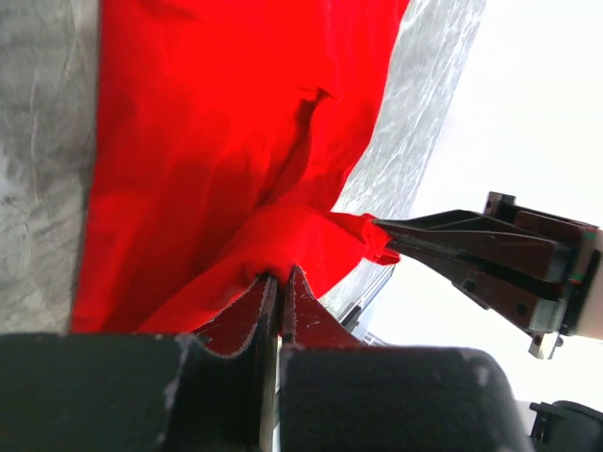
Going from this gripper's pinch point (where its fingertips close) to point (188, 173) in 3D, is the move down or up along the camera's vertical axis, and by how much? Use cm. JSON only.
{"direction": "up", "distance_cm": 4.5}

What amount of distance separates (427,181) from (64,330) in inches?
26.12

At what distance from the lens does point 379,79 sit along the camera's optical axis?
28.7 cm

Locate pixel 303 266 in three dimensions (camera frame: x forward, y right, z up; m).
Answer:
(0.157, 0.002, -0.016)

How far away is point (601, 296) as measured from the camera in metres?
0.190

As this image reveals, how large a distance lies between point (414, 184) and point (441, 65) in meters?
0.232

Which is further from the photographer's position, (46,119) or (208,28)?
(208,28)

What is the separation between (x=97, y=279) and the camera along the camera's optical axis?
173 mm

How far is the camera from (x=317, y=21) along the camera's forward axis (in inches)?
7.58

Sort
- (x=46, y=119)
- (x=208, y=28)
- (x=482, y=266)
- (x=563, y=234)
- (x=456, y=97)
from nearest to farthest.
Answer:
(x=46, y=119) → (x=208, y=28) → (x=563, y=234) → (x=482, y=266) → (x=456, y=97)

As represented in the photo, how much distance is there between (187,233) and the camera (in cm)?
20.4

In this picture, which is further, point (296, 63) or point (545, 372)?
point (545, 372)

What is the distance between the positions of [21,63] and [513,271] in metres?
0.246

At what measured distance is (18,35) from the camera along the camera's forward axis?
0.371ft

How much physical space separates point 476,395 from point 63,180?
0.161 m

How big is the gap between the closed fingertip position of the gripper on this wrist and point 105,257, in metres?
0.087

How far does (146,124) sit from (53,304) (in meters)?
0.093

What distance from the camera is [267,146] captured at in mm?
232

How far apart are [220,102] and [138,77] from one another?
45 millimetres

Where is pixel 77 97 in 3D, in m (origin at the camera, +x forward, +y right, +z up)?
(0.135, -0.083, 0.049)

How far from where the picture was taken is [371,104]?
0.294 m

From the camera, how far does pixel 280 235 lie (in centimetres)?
15.4

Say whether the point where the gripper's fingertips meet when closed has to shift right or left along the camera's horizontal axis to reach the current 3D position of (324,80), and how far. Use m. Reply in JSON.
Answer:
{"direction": "right", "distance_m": 0.020}

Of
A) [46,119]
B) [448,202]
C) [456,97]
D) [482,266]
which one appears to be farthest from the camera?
[448,202]

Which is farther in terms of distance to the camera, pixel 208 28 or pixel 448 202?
pixel 448 202

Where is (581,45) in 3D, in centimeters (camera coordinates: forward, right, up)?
(50.8, 39.2, 25.4)

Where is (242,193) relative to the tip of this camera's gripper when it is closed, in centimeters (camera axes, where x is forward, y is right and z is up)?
(8.3, -3.0, 4.0)
